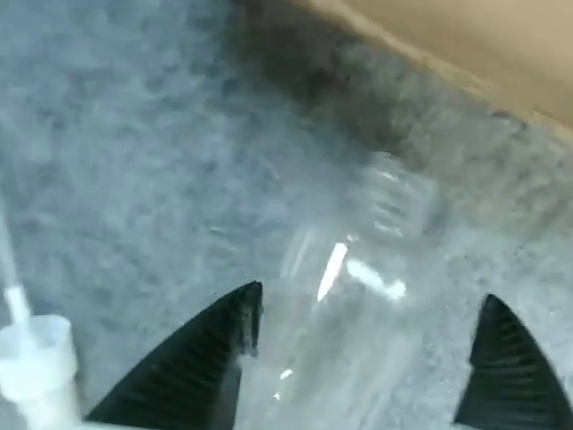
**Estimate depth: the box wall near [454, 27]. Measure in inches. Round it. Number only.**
5

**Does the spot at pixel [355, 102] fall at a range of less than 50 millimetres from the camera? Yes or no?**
No.

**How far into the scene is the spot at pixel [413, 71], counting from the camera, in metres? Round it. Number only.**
0.12

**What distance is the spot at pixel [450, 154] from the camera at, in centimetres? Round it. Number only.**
13

